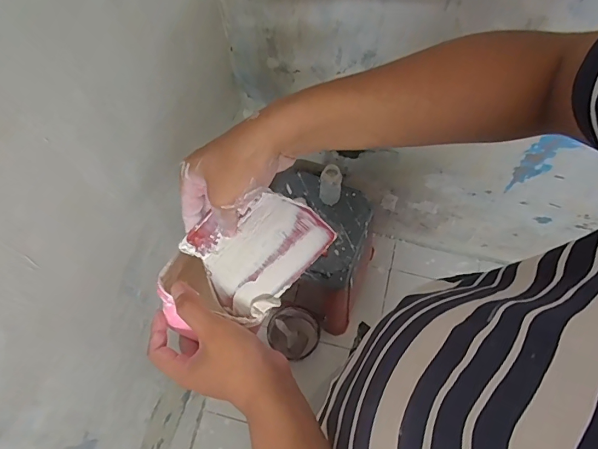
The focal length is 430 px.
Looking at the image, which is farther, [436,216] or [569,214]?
[436,216]

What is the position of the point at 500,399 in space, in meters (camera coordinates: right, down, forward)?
(0.114, 0.099, 0.241)

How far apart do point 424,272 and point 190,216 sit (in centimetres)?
123.9

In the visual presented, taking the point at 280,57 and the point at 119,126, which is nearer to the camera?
the point at 119,126

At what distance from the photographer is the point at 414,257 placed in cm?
151.2

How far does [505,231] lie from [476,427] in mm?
1201

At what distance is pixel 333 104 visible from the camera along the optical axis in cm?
33.2

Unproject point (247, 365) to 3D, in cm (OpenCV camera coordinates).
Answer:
(-4.4, 12.1, 36.5)

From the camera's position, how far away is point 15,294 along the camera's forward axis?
0.457 m

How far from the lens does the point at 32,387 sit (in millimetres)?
524

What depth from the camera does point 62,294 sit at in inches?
21.16

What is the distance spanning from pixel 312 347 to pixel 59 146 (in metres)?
1.070

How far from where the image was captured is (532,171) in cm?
100.6

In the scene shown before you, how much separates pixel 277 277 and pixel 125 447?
0.654 metres

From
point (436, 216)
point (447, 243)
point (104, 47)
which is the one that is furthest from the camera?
point (447, 243)

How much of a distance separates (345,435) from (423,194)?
957 millimetres

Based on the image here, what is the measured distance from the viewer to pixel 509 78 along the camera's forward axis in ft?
1.087

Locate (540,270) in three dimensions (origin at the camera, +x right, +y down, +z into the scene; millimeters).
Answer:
(182, 35, 323)

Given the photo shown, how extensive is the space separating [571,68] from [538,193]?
0.859 metres

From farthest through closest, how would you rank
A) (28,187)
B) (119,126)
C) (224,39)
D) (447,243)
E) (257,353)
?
(447,243), (224,39), (119,126), (28,187), (257,353)

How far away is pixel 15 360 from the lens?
48.3cm

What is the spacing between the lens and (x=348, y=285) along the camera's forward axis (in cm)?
112.4

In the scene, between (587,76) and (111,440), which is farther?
(111,440)
